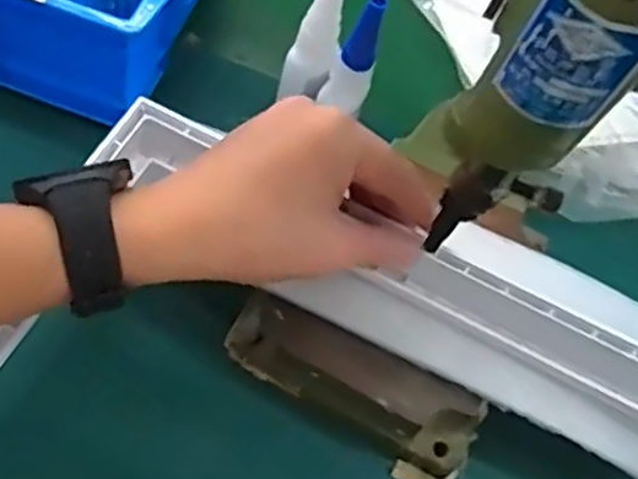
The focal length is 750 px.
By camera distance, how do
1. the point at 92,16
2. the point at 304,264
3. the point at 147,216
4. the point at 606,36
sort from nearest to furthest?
the point at 606,36 → the point at 147,216 → the point at 304,264 → the point at 92,16

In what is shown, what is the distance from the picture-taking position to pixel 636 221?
0.470 metres

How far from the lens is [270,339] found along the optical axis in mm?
385

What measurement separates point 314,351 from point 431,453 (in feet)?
0.237

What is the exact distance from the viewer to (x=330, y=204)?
0.315 m

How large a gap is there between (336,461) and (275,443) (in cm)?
3.1

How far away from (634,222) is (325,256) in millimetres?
224

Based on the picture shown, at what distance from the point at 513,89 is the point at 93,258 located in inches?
6.20

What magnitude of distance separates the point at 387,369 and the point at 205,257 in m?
0.127

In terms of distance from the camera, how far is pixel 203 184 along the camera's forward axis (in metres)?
0.299

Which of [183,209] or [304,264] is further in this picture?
[304,264]

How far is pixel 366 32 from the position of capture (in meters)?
0.396

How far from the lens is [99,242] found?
0.273m

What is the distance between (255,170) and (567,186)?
0.215m

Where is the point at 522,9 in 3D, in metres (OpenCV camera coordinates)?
(0.063, -0.074, 0.262)

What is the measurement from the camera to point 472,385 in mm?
379

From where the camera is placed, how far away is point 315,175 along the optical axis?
30.6cm

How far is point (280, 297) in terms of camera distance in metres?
0.382

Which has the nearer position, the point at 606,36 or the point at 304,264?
the point at 606,36

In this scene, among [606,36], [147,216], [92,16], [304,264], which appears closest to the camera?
[606,36]

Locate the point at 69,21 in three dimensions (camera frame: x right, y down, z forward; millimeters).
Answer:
(-130, -115, 376)

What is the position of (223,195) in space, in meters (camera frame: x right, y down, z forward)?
(-0.038, -0.017, 0.296)

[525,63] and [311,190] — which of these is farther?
[311,190]
